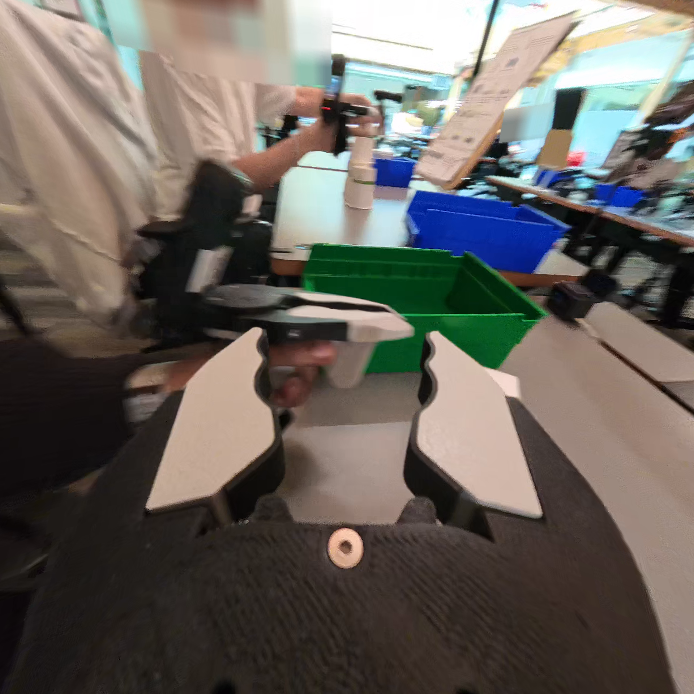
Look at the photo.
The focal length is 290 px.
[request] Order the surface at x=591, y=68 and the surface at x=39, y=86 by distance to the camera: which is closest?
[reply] the surface at x=39, y=86
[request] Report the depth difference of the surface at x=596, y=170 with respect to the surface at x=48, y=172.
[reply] 2.34 m
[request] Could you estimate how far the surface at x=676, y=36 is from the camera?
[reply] 4.42 m
